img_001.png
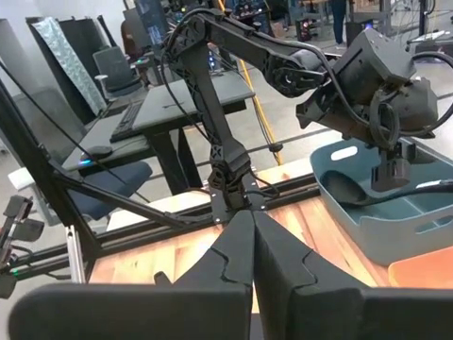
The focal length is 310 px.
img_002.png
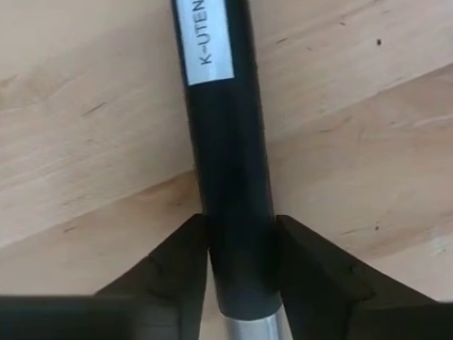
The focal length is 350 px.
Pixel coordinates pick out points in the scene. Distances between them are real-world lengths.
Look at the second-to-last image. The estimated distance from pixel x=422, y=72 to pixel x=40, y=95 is 391.4 cm.
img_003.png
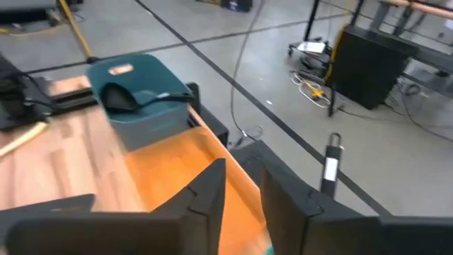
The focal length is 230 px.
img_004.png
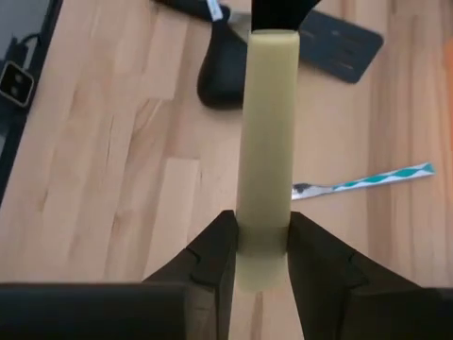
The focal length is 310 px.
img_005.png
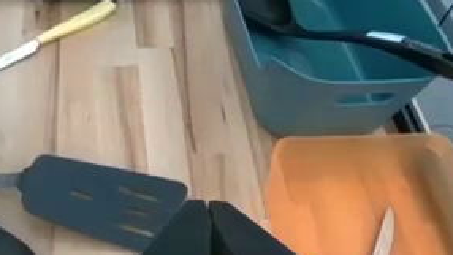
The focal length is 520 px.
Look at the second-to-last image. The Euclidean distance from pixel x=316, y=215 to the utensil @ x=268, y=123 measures 28.9 cm.
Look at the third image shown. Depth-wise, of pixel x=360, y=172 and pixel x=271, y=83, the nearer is pixel x=360, y=172.
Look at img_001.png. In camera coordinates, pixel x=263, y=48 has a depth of 45.0 cm.
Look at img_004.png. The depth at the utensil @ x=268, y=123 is 8.4 cm.
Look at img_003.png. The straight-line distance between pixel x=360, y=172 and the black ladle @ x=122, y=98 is 162.6 cm.
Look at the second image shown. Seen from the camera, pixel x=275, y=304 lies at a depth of 10.4 cm.
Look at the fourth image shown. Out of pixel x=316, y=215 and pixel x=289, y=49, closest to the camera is pixel x=289, y=49.
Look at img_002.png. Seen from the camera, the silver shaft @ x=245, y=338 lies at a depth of 10.6 cm.
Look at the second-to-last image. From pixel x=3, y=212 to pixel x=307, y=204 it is 37.3 cm.
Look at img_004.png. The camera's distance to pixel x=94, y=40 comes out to 43.9 cm.
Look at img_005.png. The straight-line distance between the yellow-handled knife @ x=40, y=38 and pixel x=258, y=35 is 27.2 cm.
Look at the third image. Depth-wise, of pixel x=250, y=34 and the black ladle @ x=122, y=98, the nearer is the black ladle @ x=122, y=98.
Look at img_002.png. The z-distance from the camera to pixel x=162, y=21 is 9.7 cm.
